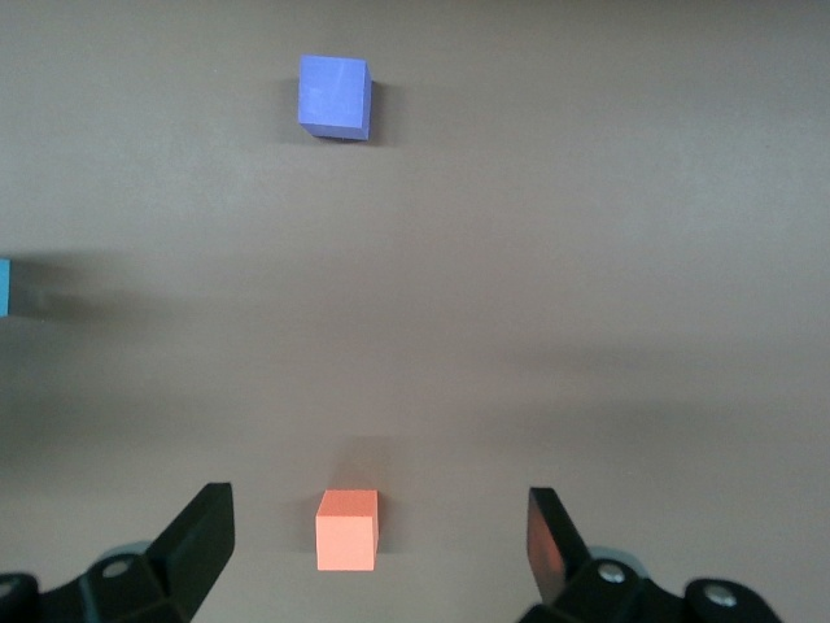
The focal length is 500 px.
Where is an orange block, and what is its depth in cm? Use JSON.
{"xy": [349, 530], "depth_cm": 52.9}
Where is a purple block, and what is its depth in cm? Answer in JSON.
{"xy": [336, 97], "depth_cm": 46.2}
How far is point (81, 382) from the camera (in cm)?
55.8
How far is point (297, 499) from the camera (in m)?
0.58
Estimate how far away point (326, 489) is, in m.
0.58
